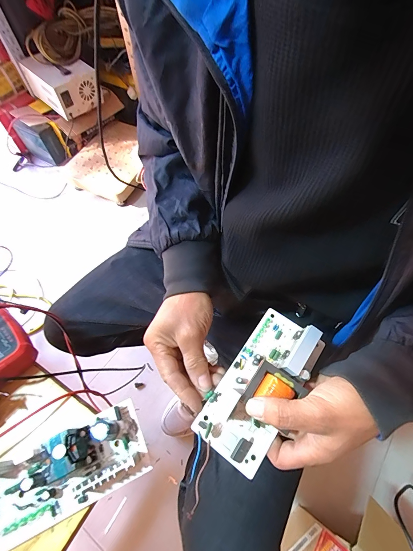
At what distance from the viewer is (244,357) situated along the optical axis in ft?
1.029

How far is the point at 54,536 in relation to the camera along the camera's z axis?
24.7 cm

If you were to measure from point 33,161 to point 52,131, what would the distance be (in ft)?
0.617

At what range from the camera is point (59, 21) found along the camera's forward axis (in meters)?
1.049

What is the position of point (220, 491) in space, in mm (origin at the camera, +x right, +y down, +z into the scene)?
(16, 249, 310)

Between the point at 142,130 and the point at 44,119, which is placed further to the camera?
the point at 44,119

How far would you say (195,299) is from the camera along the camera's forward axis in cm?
31.2

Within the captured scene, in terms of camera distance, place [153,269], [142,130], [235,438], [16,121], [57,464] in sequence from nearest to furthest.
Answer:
[57,464] → [235,438] → [142,130] → [153,269] → [16,121]

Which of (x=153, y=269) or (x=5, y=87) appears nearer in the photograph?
(x=153, y=269)

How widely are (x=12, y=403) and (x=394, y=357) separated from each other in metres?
0.402

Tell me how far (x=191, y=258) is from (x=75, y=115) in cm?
115.4

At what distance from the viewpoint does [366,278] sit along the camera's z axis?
28.2 cm

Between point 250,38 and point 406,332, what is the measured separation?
0.891 feet

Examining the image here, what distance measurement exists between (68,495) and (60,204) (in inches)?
47.33

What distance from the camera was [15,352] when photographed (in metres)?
0.291

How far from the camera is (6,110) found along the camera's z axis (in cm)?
115.2

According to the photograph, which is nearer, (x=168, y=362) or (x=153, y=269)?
(x=168, y=362)

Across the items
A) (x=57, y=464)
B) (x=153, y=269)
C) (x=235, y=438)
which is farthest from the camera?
(x=153, y=269)

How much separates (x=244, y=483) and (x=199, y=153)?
370 mm

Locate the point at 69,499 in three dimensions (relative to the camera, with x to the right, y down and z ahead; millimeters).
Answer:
(-131, 214, 257)

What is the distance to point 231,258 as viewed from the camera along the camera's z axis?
306 mm

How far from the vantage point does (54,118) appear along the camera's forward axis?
111.9cm

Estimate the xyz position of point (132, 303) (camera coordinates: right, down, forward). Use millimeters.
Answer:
(-136, 52, 492)
